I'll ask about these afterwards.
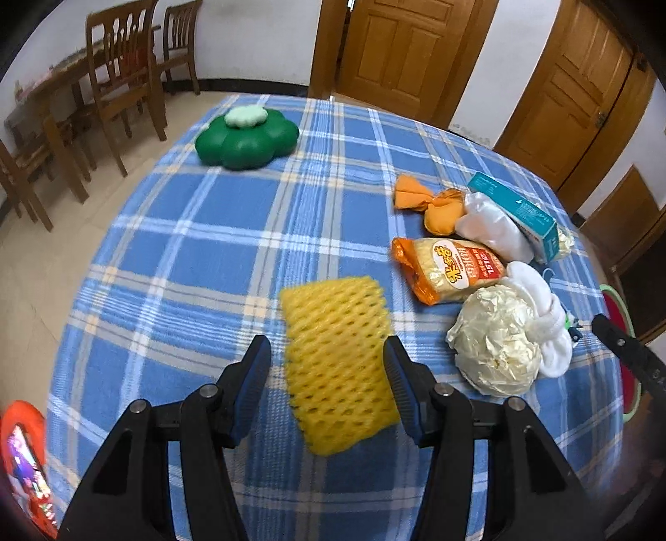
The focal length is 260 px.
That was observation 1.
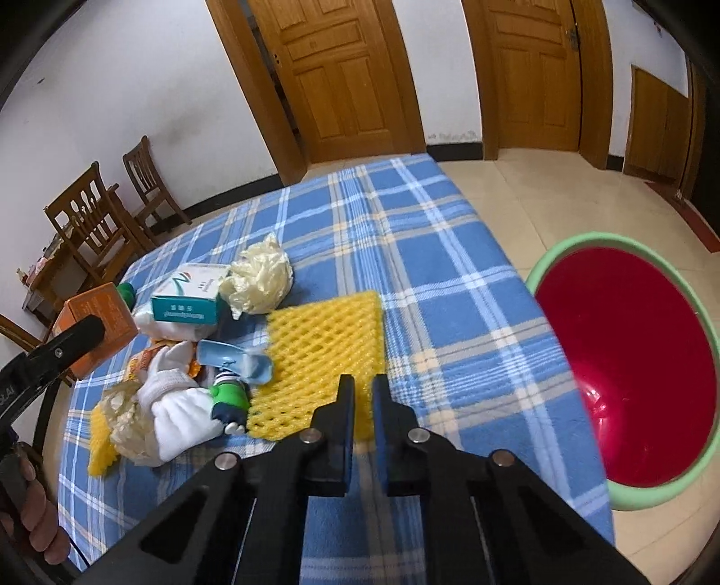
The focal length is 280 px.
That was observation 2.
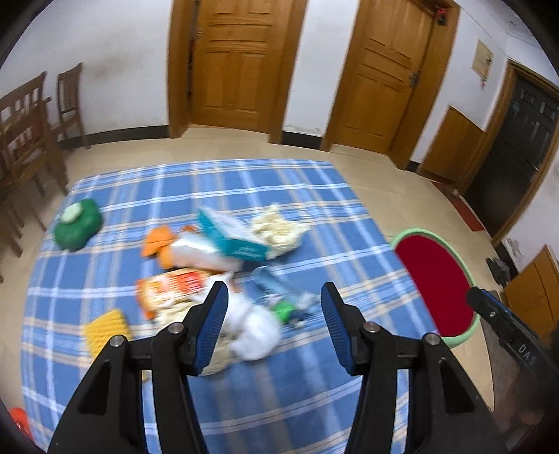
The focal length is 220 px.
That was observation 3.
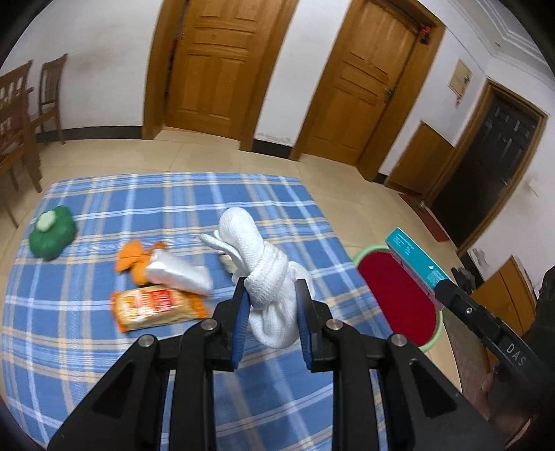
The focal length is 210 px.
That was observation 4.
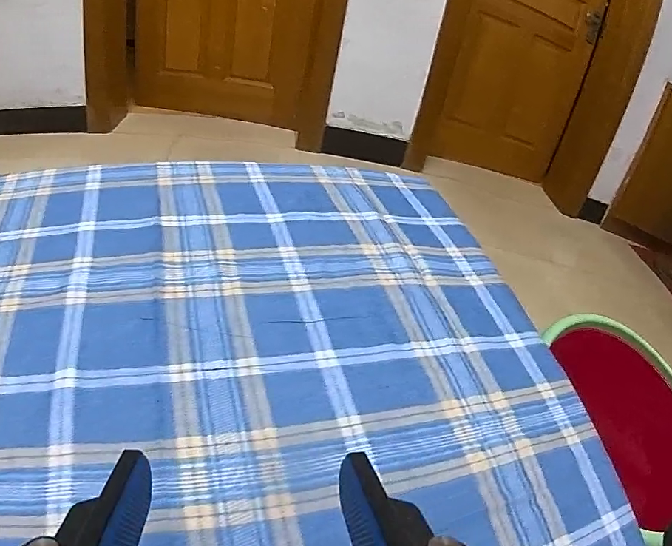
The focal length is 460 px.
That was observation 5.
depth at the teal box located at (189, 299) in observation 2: 6 inches.
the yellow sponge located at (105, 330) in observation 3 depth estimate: 6 inches.
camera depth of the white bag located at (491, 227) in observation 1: 6 inches.
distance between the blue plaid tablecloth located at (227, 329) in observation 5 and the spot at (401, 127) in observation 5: 68 inches.
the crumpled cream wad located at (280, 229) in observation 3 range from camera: 10 inches.
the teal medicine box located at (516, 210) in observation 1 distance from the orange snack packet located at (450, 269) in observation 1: 3 inches.
